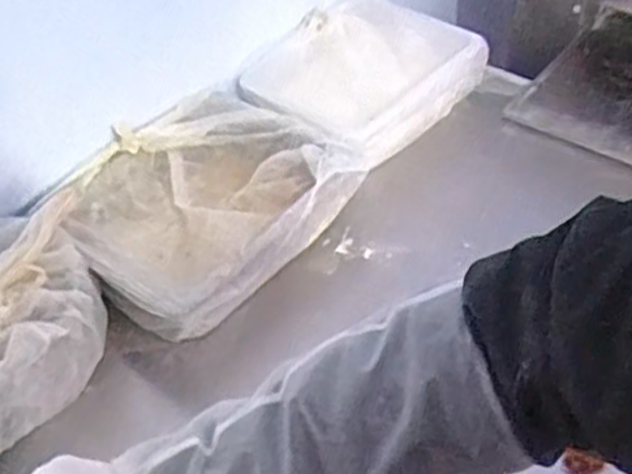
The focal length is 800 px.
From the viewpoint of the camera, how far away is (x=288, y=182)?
39.57 inches

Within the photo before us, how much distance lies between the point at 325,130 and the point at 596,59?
50.9cm

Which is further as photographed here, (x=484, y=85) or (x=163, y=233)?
(x=484, y=85)

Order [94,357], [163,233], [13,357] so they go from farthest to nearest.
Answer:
[163,233] → [94,357] → [13,357]

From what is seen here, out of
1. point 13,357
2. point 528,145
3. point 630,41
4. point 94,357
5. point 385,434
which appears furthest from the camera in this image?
point 630,41

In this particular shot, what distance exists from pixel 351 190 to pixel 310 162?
0.067 metres

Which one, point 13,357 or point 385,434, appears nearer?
point 385,434

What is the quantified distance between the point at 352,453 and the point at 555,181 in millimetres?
776

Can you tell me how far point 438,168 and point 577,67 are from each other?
0.327 m

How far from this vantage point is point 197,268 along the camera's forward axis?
35.52 inches

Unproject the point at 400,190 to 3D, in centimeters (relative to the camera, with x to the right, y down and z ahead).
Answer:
(11.7, -6.4, 109.9)

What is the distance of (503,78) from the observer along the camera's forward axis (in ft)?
4.125

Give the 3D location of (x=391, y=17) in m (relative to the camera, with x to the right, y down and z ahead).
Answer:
(0.120, -0.347, 1.246)

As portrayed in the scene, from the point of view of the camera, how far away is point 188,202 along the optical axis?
1.006 metres

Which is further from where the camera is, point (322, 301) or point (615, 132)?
point (615, 132)

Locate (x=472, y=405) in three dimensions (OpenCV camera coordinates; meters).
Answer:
(0.085, 0.091, 0.433)

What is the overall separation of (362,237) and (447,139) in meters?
0.237

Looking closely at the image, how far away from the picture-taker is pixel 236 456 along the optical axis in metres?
0.467

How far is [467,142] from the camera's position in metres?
1.170

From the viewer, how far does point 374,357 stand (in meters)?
0.464

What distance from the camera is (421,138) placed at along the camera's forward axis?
1154mm

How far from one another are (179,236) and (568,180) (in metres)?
0.559

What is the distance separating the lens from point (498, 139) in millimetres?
1183
